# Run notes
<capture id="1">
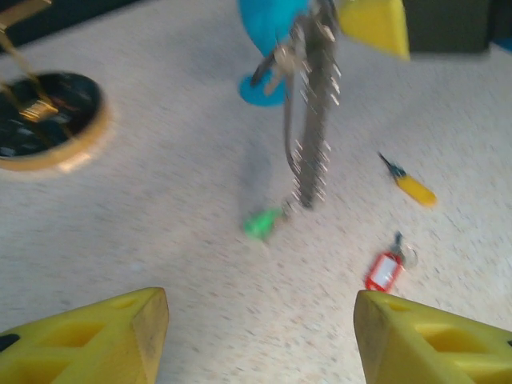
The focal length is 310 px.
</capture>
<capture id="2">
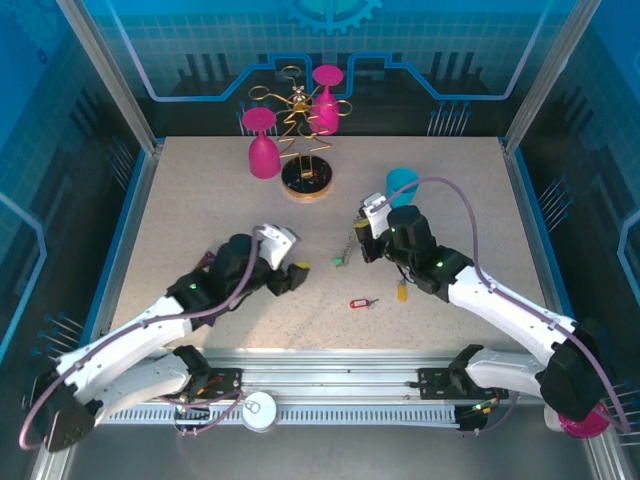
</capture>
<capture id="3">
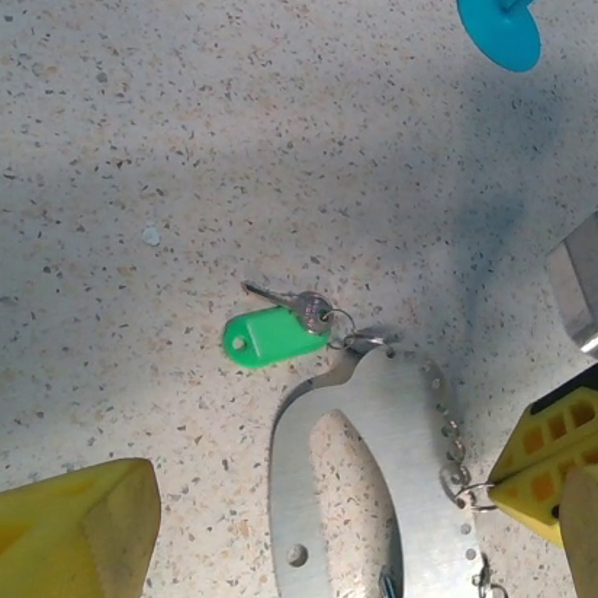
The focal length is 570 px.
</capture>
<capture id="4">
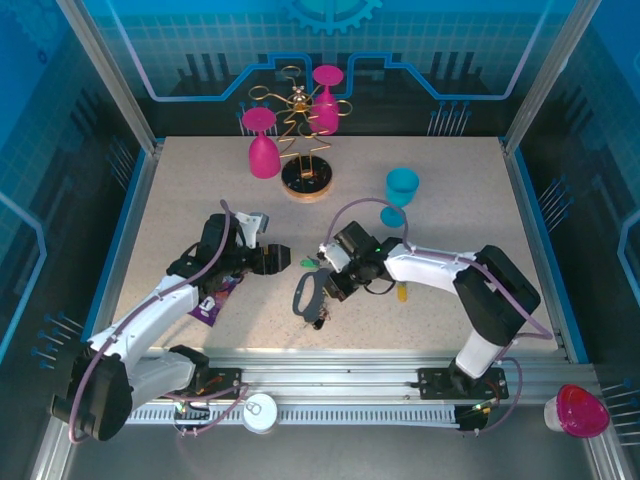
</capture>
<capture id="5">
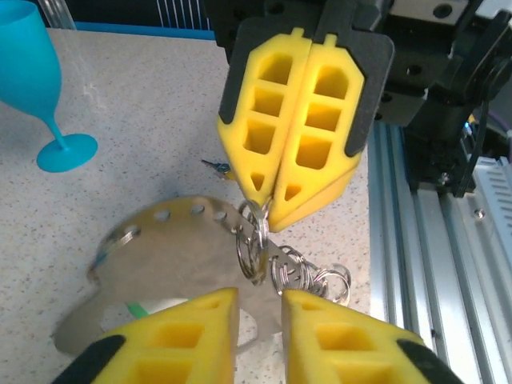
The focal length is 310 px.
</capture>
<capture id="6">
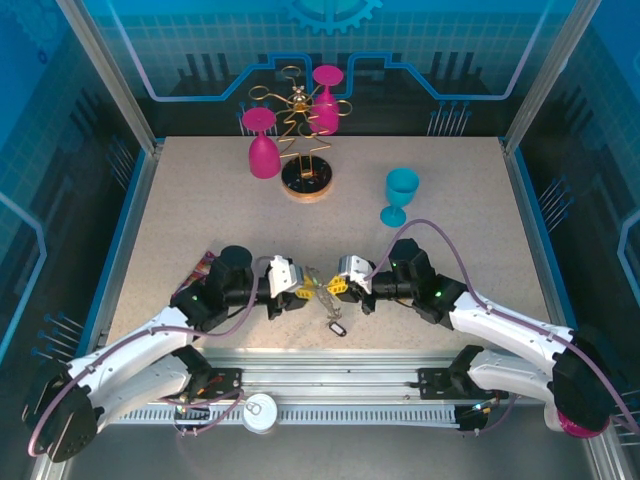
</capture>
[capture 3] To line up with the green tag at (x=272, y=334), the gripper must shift left.
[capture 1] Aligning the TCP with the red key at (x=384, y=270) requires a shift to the right.
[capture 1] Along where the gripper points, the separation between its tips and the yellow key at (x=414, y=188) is 25 centimeters.
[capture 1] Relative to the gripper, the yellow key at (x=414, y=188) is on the right.
